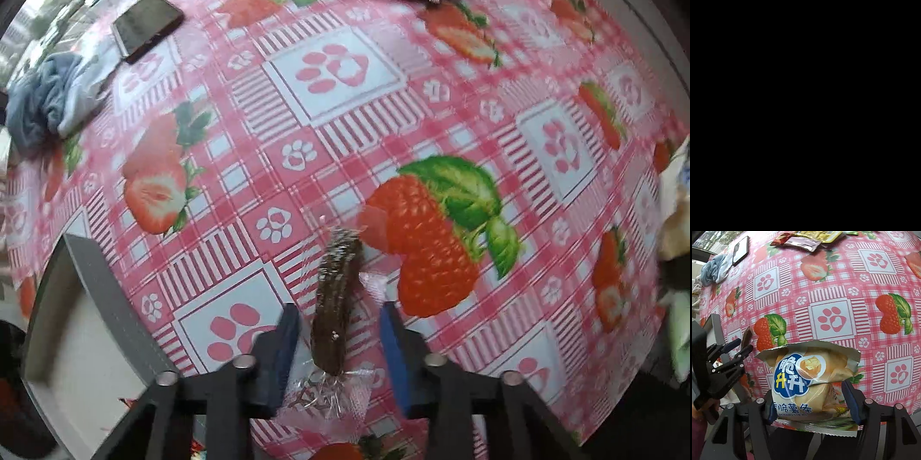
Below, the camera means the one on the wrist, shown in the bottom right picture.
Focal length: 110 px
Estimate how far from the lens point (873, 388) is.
17.0 centimetres

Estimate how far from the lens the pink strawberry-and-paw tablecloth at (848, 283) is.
16.2 centimetres

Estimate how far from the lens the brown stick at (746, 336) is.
23.1 centimetres

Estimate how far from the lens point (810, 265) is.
17.5 centimetres

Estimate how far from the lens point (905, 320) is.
13.9 centimetres

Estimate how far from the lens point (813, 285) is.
17.9 centimetres

